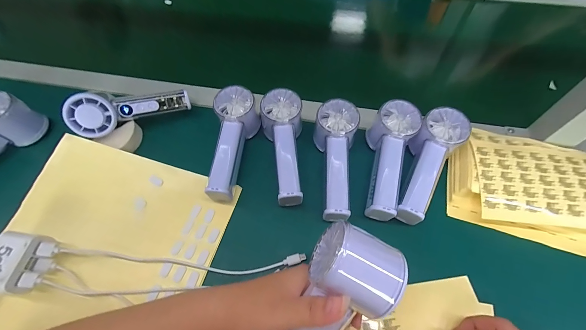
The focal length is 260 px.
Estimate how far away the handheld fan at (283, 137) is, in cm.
34.3
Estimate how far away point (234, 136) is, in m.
0.320
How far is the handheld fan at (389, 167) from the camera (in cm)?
32.9
